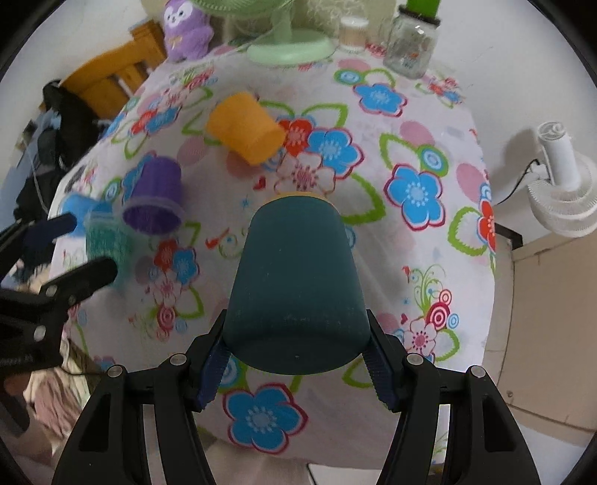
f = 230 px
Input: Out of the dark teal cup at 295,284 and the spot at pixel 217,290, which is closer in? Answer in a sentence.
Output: Between the spot at pixel 217,290 and the dark teal cup at 295,284, the nearer to the camera turns out to be the dark teal cup at 295,284.
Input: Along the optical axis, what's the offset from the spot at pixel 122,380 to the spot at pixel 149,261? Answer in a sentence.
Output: The camera's distance to the spot at pixel 149,261 is greater than its distance to the spot at pixel 122,380 by 0.179 m.
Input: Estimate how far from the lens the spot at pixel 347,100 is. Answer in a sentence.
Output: Along the camera's viewing axis, the spot at pixel 347,100 is 0.269 m out.
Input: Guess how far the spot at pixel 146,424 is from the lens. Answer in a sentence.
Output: The z-distance from the camera to the spot at pixel 146,424 is 0.184 m.
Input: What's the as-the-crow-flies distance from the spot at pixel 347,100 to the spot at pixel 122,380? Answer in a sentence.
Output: The distance of the spot at pixel 347,100 from the spot at pixel 122,380 is about 0.367 m.
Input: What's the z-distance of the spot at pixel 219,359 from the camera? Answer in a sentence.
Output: The spot at pixel 219,359 lies at roughly 0.086 m from the camera.
